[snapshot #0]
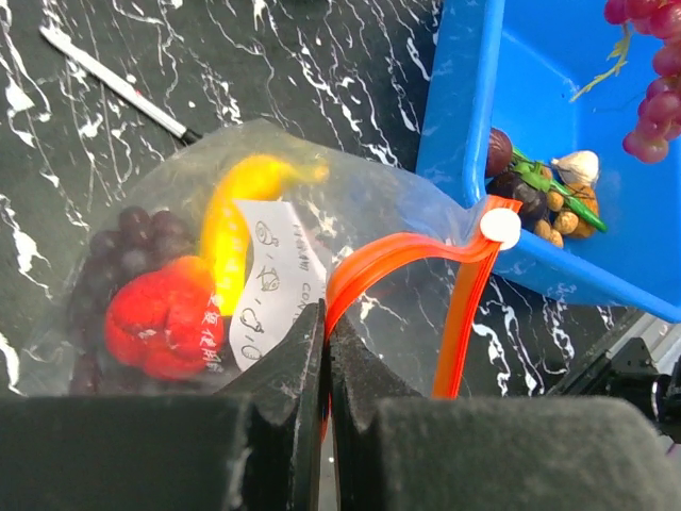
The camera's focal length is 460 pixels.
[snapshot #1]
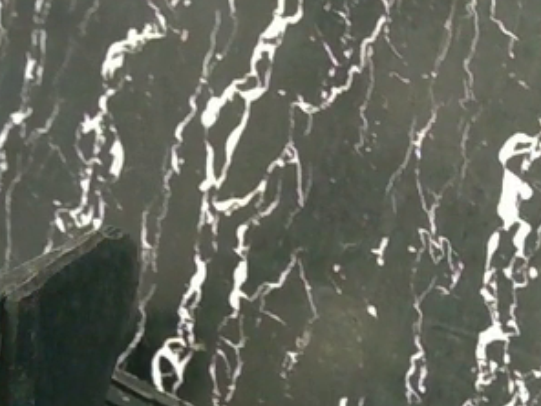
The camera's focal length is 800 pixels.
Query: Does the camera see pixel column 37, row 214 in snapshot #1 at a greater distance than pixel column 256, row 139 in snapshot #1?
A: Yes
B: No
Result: A
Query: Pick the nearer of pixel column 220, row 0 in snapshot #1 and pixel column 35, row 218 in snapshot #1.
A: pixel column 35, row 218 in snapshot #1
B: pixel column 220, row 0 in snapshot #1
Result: B
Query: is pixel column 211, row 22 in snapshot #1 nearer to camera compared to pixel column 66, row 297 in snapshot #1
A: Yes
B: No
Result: B
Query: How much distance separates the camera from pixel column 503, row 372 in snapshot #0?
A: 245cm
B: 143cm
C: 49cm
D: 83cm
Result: C
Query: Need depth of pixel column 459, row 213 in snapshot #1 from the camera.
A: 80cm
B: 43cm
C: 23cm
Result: B
